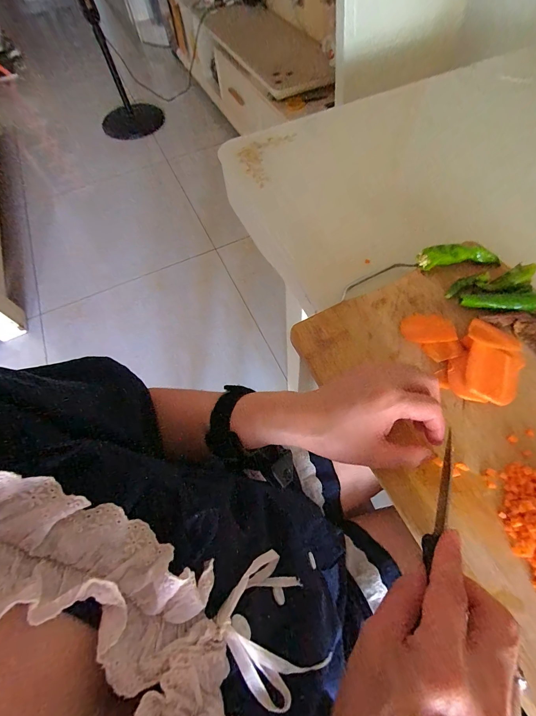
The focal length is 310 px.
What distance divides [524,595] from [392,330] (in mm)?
216

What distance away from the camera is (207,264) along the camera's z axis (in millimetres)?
1466

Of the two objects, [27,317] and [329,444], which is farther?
[27,317]

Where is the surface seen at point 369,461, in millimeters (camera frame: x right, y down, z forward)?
(75, 75, 231)

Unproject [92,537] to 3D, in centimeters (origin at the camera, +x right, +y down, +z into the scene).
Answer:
(-9.0, 9.1, 16.6)

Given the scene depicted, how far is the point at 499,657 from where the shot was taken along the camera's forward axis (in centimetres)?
15.3

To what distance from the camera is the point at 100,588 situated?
15.2 cm

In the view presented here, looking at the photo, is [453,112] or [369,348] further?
[453,112]

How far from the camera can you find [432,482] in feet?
0.803

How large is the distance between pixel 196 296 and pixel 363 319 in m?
1.211

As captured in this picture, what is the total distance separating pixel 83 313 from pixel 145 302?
28.1 centimetres

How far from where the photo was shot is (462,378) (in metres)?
0.270

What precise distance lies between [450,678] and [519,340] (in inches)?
10.58

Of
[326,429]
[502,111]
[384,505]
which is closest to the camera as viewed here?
[326,429]

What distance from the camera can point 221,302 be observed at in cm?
139.9

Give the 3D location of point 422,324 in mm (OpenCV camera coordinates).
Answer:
(154, -35, 304)

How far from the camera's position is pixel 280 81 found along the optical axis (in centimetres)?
133.2

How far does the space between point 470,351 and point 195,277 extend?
51.78 inches

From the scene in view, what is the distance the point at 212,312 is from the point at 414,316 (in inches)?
46.96

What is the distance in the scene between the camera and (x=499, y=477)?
0.243 meters

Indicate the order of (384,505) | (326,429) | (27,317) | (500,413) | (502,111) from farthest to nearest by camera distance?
(27,317) > (502,111) > (384,505) > (500,413) > (326,429)

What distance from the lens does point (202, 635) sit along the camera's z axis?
0.559 ft
